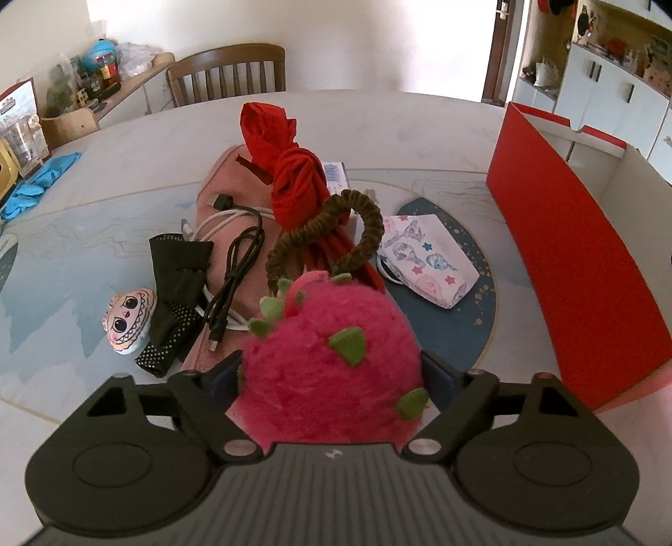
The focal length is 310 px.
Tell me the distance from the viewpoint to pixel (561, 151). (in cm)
It's roughly 27 cm from the lens.

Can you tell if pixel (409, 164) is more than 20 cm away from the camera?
Yes

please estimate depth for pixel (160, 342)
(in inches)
That's 7 in.

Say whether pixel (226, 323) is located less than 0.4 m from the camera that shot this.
Yes

